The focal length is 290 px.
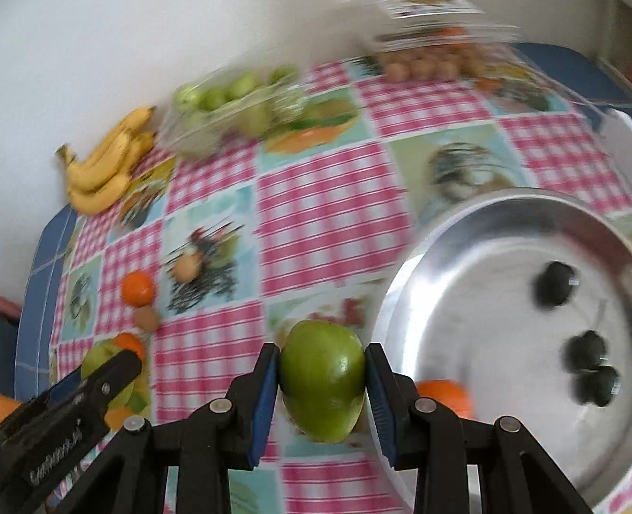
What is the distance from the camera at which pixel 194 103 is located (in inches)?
12.33

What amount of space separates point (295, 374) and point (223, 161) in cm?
27.5

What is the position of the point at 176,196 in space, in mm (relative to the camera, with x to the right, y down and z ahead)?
(-164, -74, 309)

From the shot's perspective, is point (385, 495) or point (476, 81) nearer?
point (385, 495)

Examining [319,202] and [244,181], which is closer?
[319,202]

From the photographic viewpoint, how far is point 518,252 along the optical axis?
171 millimetres

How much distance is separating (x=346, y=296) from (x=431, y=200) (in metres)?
0.101

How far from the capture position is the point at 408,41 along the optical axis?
211 millimetres

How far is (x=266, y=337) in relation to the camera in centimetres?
20.6

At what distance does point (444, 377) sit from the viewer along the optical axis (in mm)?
157

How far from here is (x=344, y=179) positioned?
0.243 metres

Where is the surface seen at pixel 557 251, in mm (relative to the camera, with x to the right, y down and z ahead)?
(179, -8, 159)

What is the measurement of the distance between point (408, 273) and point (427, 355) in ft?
0.182

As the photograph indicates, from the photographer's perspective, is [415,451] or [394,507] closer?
[415,451]

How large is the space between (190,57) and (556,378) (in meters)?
0.535

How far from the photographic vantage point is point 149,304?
254mm

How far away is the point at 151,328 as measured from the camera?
231 millimetres
